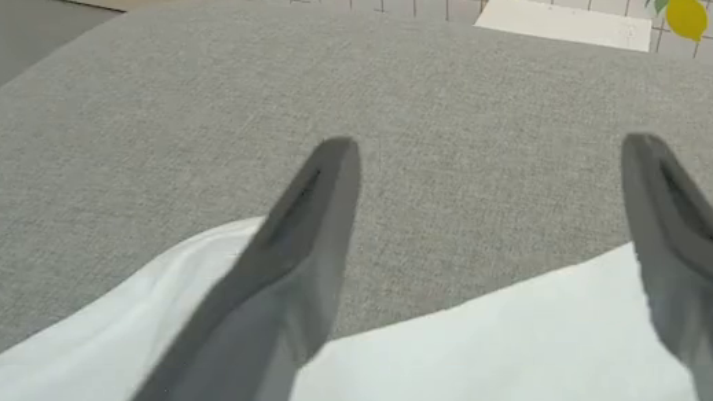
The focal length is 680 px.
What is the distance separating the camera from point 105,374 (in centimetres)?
22.0

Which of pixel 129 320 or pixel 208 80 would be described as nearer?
pixel 129 320

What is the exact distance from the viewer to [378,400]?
203mm

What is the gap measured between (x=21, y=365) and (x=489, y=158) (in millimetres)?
179

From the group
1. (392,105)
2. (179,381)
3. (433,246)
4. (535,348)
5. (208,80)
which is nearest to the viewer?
(179,381)

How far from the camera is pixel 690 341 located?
86 mm

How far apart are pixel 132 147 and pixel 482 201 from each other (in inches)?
6.27

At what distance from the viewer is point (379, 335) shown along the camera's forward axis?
218mm

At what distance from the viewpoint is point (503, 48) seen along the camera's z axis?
0.361 metres

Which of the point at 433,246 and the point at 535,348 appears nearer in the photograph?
the point at 535,348

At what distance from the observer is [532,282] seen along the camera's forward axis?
0.229 meters

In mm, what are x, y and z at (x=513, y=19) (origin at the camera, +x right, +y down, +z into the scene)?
(198, -231, 826)

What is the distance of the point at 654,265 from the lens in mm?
95

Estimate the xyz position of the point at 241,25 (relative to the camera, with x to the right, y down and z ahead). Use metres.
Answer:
(-0.069, -0.106, 0.408)

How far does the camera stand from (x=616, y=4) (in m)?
0.812

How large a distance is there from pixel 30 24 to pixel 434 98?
105.1cm

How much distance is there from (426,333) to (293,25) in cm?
24.2

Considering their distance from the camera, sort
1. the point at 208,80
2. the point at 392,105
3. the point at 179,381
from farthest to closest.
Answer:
the point at 208,80
the point at 392,105
the point at 179,381

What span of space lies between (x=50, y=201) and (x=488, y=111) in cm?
18.8

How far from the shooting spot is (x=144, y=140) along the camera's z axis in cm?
32.2

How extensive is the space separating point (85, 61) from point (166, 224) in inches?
6.47

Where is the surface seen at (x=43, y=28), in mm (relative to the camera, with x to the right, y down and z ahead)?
(-507, -284, 1152)

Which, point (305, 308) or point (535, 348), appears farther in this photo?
point (535, 348)
